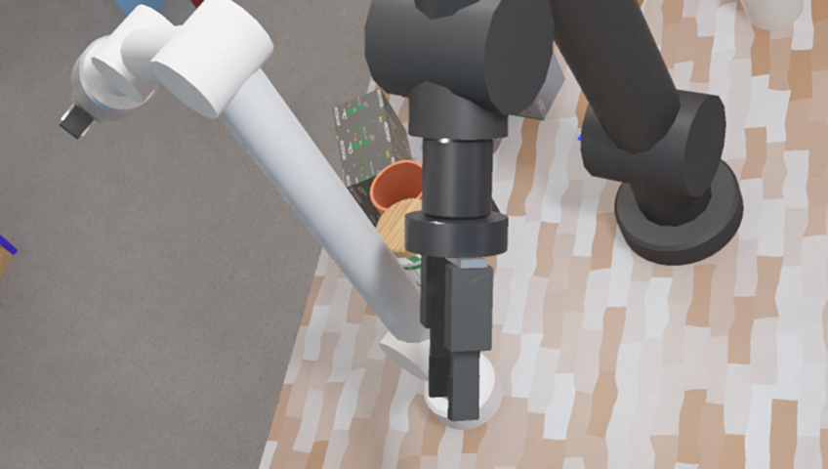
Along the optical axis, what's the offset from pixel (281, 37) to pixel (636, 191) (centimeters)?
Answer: -178.7
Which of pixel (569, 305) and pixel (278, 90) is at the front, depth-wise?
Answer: pixel (569, 305)
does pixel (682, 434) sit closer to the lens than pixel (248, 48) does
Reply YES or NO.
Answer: NO.
